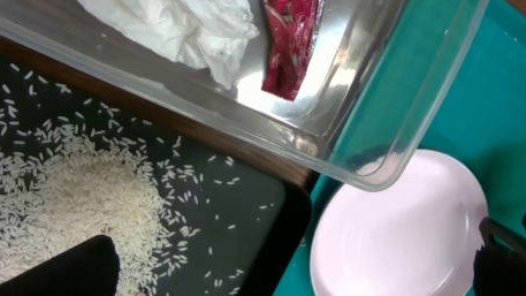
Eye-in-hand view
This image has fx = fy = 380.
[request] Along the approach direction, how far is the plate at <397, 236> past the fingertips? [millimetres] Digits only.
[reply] 208
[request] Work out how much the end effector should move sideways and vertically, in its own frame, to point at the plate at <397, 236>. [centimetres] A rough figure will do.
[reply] 10 right; 19 down
